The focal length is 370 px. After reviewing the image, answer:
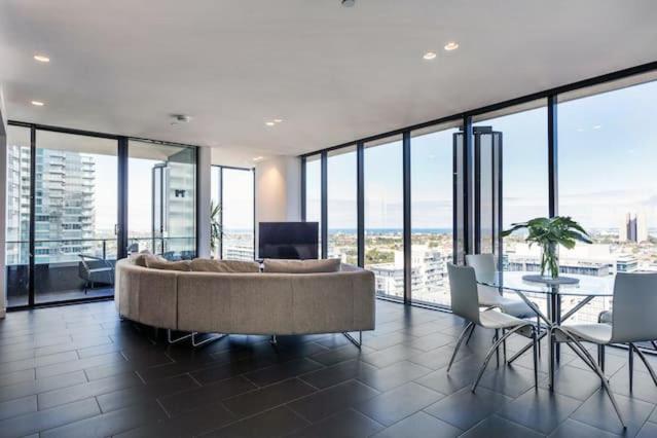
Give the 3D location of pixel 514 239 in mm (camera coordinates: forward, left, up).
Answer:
(4520, -2292, -247)

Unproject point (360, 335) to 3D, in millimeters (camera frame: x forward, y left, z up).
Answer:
(3674, -319, -1168)

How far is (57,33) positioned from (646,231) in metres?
5.36

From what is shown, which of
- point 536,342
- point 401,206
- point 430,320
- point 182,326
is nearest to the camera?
point 536,342

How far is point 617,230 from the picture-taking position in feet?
12.1

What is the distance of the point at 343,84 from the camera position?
150 inches

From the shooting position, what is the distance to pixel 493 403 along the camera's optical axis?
7.93 feet

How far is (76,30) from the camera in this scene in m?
2.72

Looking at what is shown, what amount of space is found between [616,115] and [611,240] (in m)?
1.26

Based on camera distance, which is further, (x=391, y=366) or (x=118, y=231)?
(x=118, y=231)

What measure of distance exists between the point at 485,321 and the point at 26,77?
15.5 feet

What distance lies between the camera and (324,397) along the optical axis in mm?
2508

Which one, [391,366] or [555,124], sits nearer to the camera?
[391,366]

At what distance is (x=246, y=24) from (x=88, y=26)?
1147 millimetres

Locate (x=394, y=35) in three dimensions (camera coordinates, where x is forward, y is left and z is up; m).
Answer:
(2.82, -0.51, 1.41)

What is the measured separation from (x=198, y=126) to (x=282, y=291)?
3.25 metres

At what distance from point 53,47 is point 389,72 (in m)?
2.86

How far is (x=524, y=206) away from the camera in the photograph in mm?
4320

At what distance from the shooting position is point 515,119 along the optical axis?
4484 mm

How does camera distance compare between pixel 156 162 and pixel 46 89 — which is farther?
pixel 156 162

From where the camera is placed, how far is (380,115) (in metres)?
4.96

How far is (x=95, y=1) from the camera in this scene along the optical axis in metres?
2.37

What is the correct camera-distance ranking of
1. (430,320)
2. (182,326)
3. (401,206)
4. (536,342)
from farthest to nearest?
(401,206)
(430,320)
(182,326)
(536,342)
